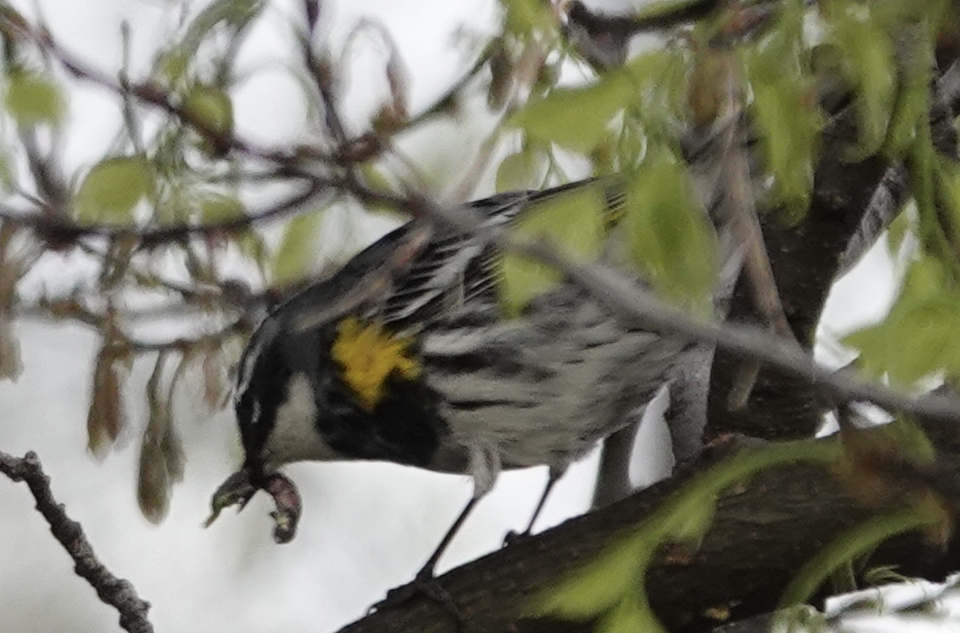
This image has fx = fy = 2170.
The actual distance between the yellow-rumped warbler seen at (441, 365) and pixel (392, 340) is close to 0.4 in.
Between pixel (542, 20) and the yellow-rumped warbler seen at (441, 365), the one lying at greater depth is the yellow-rumped warbler seen at (441, 365).
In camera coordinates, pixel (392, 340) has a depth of 17.4 in.
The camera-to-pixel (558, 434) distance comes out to 17.7 in.
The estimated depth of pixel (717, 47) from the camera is 11.3 in.
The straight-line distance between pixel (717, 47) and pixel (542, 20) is 1.1 in.
